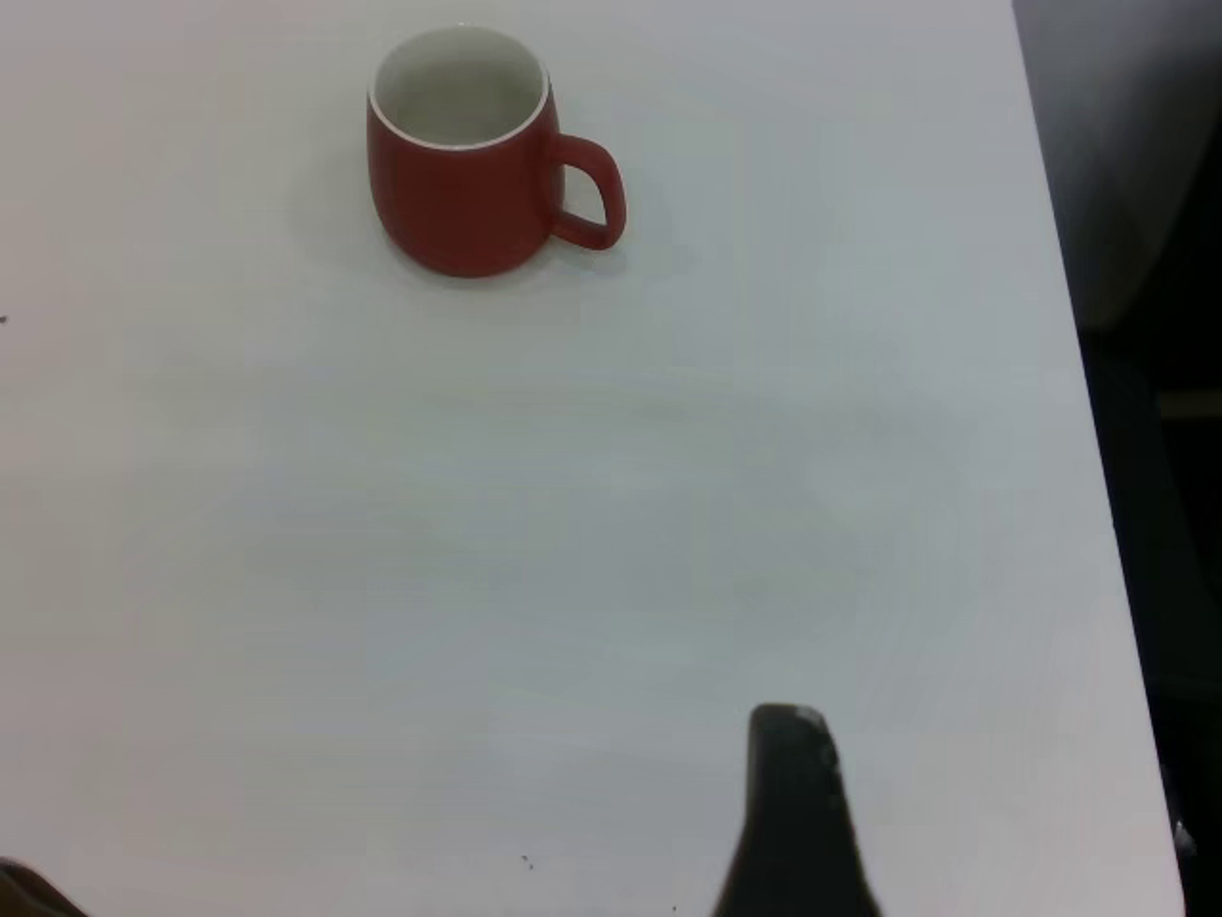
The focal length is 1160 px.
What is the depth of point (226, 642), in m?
0.491
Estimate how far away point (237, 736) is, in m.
0.472
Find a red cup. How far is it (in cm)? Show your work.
Location: (466, 153)
Opposite edges: (369, 176), (560, 130)
Size in pixels = √((560 − 369)² + (176 − 130)²) = 196 px
True size ≈ 9.3 cm
Depth = focal length × true size / size in pixels = 1160 × 9.3 / 196 = 55.0 cm
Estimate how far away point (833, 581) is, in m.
0.513
